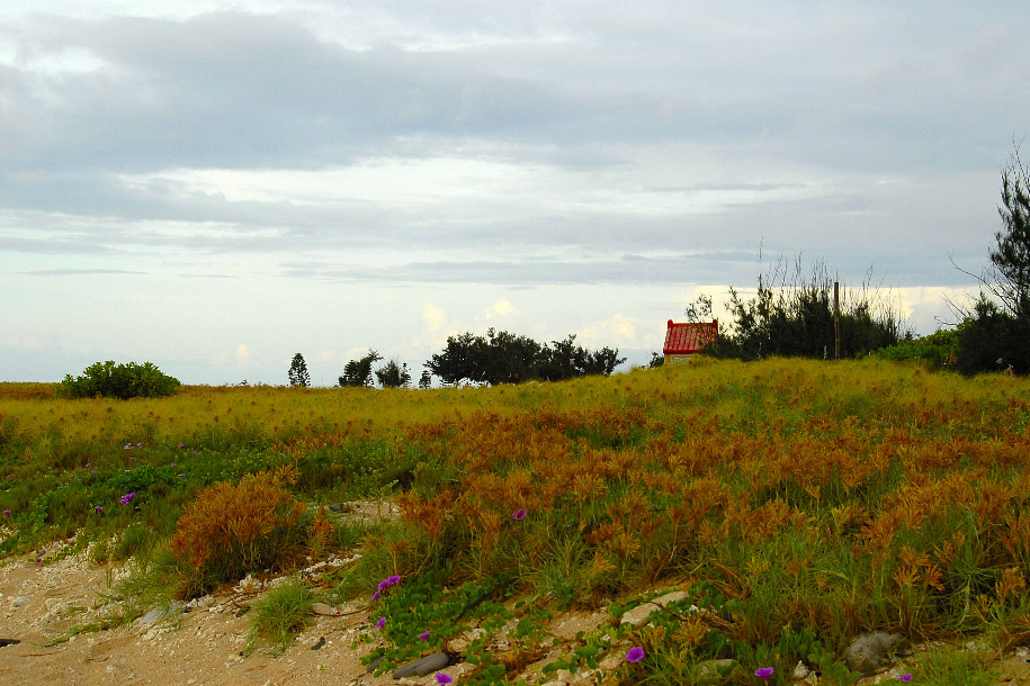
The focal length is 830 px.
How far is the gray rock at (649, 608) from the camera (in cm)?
385.5
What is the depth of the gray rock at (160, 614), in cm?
542.2
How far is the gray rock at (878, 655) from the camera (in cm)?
333.8
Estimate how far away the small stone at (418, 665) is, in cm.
407.0
